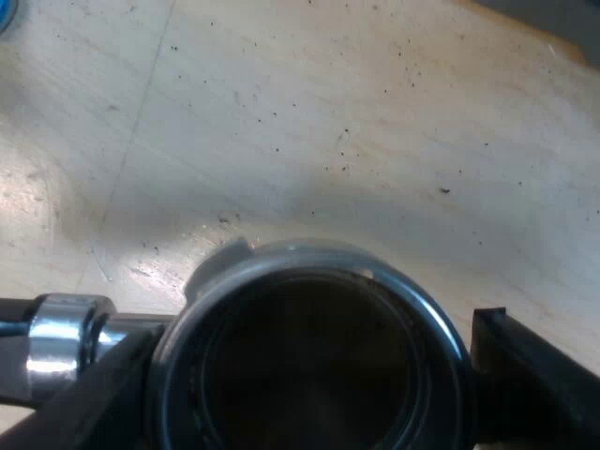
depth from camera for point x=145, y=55 26.5 centimeters
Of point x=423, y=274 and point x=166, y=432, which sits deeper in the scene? point x=423, y=274
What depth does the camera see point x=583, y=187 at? 25.9 centimeters
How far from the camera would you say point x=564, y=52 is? 25.4 centimeters
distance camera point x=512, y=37 25.5 centimeters
